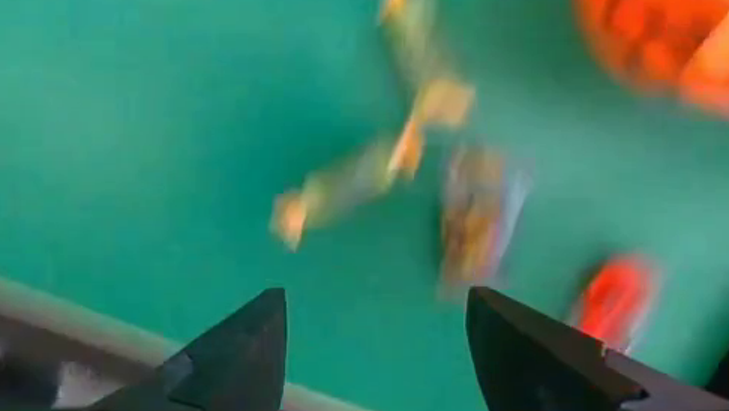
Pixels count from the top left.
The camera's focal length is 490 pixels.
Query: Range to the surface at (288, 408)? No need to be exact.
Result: Close to 20 centimetres.
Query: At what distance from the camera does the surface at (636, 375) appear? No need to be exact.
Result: I'd estimate 7 centimetres.
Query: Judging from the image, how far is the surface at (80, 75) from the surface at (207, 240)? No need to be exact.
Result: Straight line: 7 centimetres.
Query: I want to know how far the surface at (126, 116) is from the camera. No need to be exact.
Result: 16 centimetres from the camera.
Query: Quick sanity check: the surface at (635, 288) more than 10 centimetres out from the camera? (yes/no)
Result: Yes
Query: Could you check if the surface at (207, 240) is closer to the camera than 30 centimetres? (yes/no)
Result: Yes
